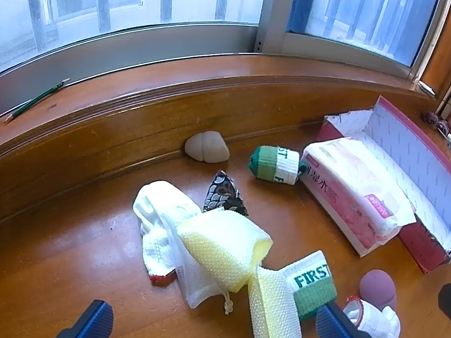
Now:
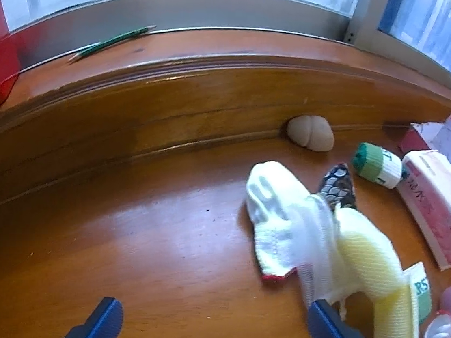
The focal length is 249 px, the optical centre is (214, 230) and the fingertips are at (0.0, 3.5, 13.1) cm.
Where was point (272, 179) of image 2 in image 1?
[153, 196]
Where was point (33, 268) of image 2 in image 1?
out of view
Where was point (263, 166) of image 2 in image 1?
[148, 187]
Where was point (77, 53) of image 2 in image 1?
[12, 114]
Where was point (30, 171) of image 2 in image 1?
out of view
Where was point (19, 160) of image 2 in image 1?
out of view
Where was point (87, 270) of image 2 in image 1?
[29, 283]
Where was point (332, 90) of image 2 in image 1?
[227, 104]
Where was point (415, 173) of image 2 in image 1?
[315, 165]
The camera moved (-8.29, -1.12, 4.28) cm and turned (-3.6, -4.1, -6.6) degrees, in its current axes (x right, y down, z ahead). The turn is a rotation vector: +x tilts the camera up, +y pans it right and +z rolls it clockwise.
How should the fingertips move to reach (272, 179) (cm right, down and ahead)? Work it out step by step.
In image 1: (153, 196)
Lens distortion: small
Corrected for the turn = (153, 196) rotated by (3.6, 4.1, 6.6) degrees = (176, 175)
Shift in x = 176 - 272 = -96 px
Pixels from centre = 176 - 214 = -38 px
Depth = (focal length * move right - pixels from centre * move ahead) / shift = (249 * (-8.29) - (-38) * 4.28) / (-96) = (-2064.21 - (-162.64)) / (-96) = -1901.57 / (-96) = 19.8 cm
Right of the camera ≈ 4.8 cm
Down from the camera ≈ -4.2 cm
From the fingertips = (right, down, depth) - fingertips = (4.8, -4.2, 19.8) - (0.0, 3.5, 13.1) = (4.8, -7.7, 6.7) cm
Between the fingers? no
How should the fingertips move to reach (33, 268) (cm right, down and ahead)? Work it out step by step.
In image 1: out of view, so can't triangulate
Estimated depth ≈ 17.0 cm
Right of the camera ≈ -15.5 cm
Down from the camera ≈ 3.3 cm
From the fingertips = (right, down, depth) - fingertips = (-15.5, 3.3, 17.0) - (0.0, 3.5, 13.1) = (-15.5, -0.2, 3.9) cm
Between the fingers? no
